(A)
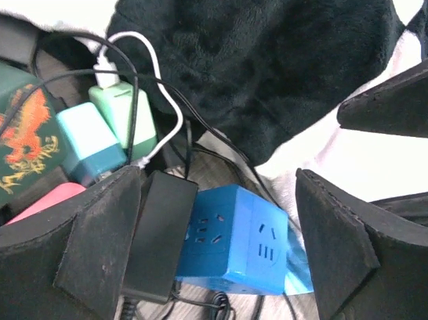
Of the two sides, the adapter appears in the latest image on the left.
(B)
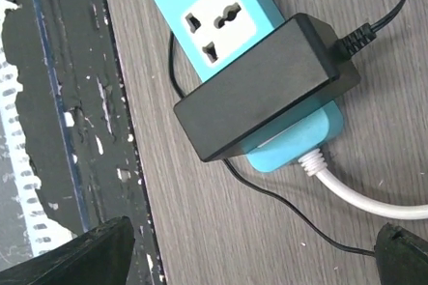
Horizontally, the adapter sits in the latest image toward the right.
